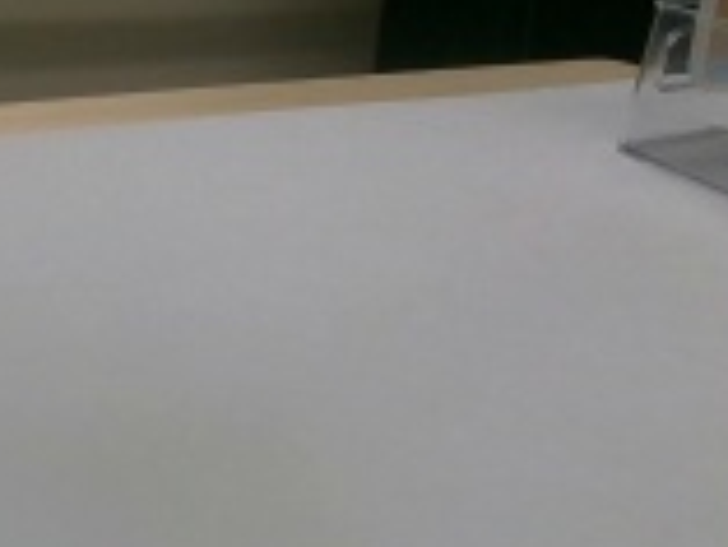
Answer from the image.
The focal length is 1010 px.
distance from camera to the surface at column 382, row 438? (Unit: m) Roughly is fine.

Approximately 0.27 metres.

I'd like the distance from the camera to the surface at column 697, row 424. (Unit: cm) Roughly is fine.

The surface at column 697, row 424 sits about 31 centimetres away.

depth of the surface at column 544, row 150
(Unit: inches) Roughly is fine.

Around 20 inches.

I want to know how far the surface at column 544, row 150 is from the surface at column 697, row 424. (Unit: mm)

I get 231 millimetres.

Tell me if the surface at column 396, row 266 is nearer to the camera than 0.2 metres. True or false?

false

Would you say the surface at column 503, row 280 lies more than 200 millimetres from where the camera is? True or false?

true

